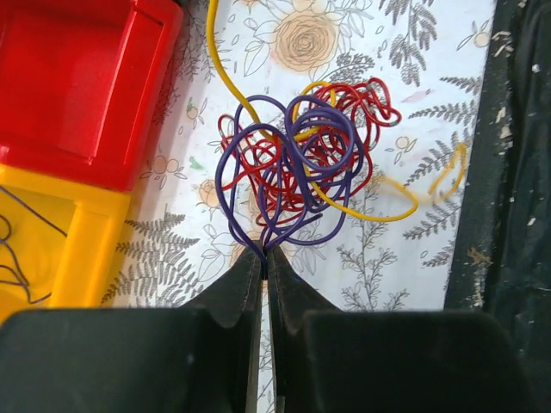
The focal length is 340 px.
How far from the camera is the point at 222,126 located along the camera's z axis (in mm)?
227

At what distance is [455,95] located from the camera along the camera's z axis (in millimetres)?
196

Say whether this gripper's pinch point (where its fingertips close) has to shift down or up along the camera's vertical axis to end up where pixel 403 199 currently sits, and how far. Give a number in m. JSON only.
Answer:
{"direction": "up", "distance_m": 0.024}

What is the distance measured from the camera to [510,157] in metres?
0.197

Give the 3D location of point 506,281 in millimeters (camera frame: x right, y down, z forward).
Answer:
(139, 42, 194)

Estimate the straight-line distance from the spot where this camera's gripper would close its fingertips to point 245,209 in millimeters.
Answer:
77

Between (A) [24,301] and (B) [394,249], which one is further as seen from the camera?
(A) [24,301]

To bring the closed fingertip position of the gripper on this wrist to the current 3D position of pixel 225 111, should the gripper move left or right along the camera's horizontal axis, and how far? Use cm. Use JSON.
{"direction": "left", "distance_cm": 2.7}

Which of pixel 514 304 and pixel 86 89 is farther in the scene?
pixel 86 89

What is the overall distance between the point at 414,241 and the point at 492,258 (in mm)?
47

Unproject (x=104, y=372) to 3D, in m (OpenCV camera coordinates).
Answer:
(-0.015, 0.015, 0.030)

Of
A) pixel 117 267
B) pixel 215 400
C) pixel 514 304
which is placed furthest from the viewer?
pixel 117 267

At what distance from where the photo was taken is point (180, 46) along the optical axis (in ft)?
0.775

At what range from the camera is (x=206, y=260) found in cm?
22.9

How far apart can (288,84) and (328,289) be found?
0.437ft

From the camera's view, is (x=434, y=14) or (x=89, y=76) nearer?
(x=434, y=14)

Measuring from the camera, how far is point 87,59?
25.2 centimetres

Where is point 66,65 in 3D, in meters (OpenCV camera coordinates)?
(-0.155, -0.110, 0.256)

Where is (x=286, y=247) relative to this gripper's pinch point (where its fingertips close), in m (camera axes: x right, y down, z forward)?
(0.013, 0.006, 0.067)

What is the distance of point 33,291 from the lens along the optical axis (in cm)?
25.6

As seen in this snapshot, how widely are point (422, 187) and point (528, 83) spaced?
8.4 centimetres

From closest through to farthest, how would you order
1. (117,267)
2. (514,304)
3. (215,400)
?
(215,400), (514,304), (117,267)

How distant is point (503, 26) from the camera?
0.195m

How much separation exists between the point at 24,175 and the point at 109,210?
0.047m

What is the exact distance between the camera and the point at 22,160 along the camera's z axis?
0.177 metres

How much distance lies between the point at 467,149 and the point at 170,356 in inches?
8.27

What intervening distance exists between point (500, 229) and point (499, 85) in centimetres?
8.5
